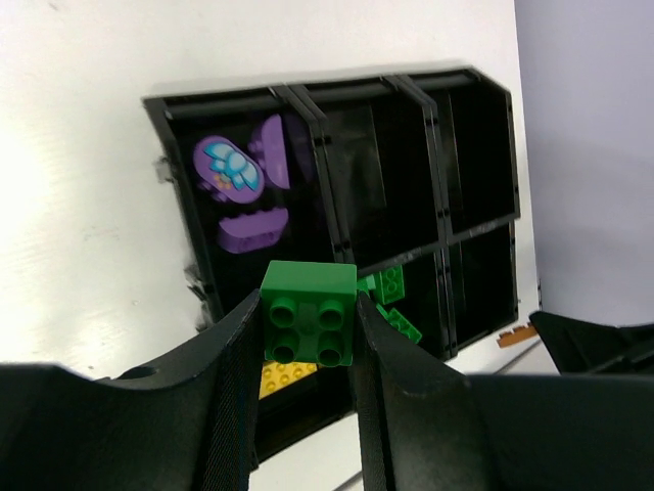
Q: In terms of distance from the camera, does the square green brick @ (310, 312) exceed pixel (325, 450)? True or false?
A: False.
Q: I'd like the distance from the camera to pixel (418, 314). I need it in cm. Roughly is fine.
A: Depth: 46 centimeters.
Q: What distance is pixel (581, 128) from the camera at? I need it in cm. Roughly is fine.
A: It's roughly 54 centimeters from the lens.
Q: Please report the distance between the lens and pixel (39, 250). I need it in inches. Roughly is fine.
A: Its depth is about 12 inches.
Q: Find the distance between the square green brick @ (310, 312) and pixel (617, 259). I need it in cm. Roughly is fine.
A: 60 centimeters
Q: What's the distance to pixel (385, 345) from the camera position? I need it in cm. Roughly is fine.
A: About 9 centimeters from the camera.
